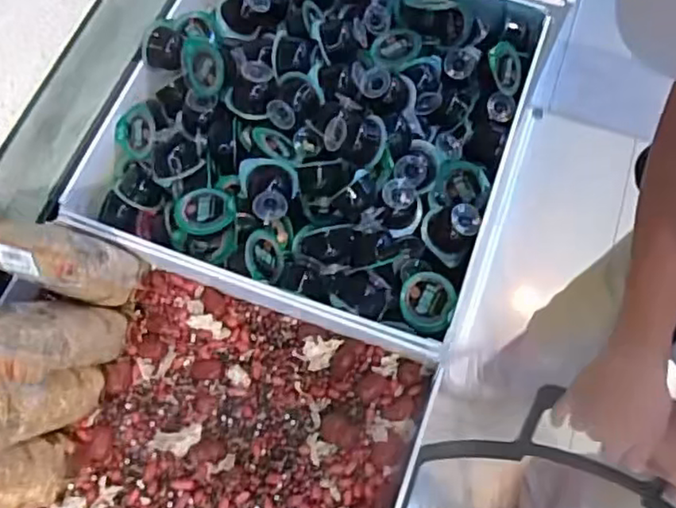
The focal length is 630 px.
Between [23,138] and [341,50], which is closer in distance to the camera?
[23,138]

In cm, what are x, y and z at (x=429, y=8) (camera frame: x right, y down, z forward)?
(9.5, -25.4, 63.6)

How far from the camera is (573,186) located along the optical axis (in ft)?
5.68

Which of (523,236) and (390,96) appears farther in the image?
(523,236)

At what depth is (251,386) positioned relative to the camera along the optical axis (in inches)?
24.07

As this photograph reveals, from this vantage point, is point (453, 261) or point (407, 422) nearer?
point (407, 422)

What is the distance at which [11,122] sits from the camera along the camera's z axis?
0.57 meters

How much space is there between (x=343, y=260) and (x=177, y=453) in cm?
22.7

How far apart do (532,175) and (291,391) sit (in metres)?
1.29

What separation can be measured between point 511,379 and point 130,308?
0.80 meters

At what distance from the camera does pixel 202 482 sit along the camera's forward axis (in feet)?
1.81

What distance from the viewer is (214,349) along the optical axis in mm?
618

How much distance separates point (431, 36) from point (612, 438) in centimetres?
44.2

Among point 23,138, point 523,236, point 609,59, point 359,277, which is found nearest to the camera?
point 23,138

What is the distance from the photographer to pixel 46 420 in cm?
53.5

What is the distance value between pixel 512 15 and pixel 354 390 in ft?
1.47

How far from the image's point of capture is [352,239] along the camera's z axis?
641mm

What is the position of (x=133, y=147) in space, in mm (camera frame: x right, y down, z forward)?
(-211, -112, 660)

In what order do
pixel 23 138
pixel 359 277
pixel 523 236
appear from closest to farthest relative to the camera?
1. pixel 23 138
2. pixel 359 277
3. pixel 523 236

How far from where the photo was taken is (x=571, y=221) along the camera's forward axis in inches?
72.36

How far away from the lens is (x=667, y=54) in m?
0.35

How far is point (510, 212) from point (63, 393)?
4.945 ft

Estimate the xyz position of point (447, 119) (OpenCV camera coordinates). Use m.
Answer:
(0.121, -0.147, 0.680)
